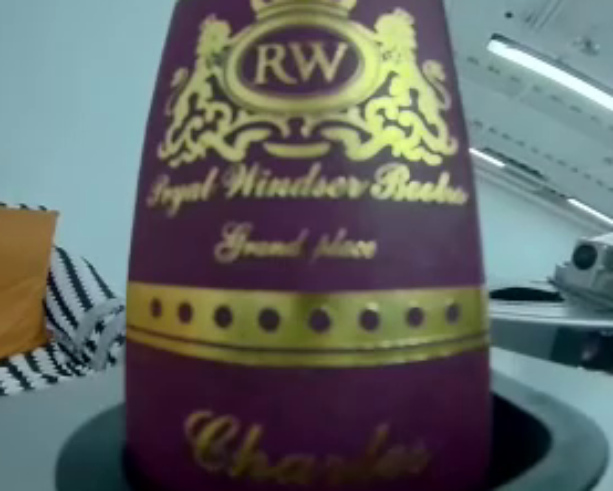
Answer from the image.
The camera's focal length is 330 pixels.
between the point at (118, 136) and the point at (505, 220) which is further from camera
Answer in a sentence. Answer: In this photo, of the point at (118, 136) and the point at (505, 220), the more distant one is the point at (505, 220).
If I'm looking through this camera, how far away is the point at (162, 9)? Answer in a sentence. Answer: The point at (162, 9) has a depth from the camera of 0.878 m.
Quick one: the point at (67, 244) or the point at (600, 348), which is farther out from the camera? Answer in a sentence. Answer: Between the point at (600, 348) and the point at (67, 244), the greater distance from the camera belongs to the point at (67, 244).
Could you estimate how far the point at (209, 220) is from the camera? Answer in a sentence. Answer: Along the camera's viewing axis, the point at (209, 220) is 0.062 m out.
